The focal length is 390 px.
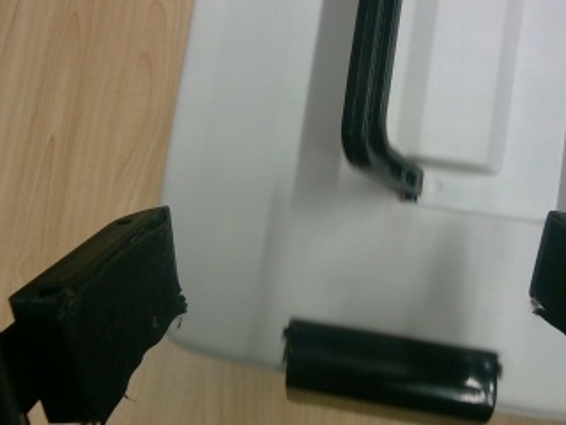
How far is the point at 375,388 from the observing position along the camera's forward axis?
0.386ft

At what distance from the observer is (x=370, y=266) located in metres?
0.12

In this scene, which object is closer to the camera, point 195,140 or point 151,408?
point 195,140

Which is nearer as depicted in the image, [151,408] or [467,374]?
[467,374]

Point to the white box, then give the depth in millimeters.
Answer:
[437,177], 124 millimeters

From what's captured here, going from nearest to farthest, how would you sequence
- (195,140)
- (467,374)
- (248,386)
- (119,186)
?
(467,374) → (195,140) → (248,386) → (119,186)

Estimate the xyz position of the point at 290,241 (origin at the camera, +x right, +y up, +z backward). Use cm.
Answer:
(0.3, -1.0, -12.7)

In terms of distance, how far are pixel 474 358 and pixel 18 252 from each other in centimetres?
32.6

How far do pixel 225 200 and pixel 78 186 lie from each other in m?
0.22

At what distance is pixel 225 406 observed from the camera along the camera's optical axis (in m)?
0.28

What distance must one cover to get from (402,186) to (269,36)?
70mm

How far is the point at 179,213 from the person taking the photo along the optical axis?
13.4cm

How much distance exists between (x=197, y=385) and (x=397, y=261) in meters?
0.22

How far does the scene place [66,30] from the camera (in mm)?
313

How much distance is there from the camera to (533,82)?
122 millimetres

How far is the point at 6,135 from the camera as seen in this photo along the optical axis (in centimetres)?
31.6

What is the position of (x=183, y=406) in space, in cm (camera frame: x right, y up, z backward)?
(-7.1, -14.0, -28.3)

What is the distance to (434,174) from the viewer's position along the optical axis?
0.409ft
